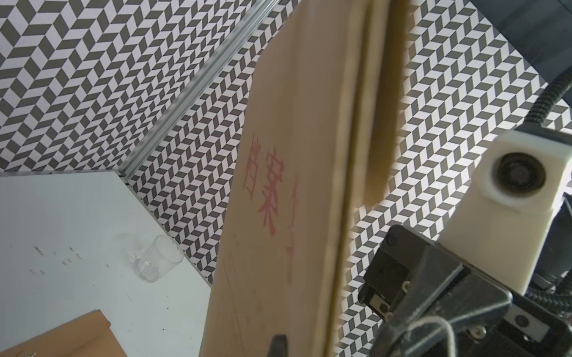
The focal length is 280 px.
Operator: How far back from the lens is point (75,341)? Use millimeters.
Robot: I'd say 400 mm.
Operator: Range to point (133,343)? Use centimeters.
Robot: I'd estimate 47.2 cm.
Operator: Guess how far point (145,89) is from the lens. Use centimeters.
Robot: Around 63.7 cm.
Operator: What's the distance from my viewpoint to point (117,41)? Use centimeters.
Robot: Close to 48.9 cm.
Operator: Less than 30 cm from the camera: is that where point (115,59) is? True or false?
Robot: False
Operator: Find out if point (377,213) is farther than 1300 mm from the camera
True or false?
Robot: False
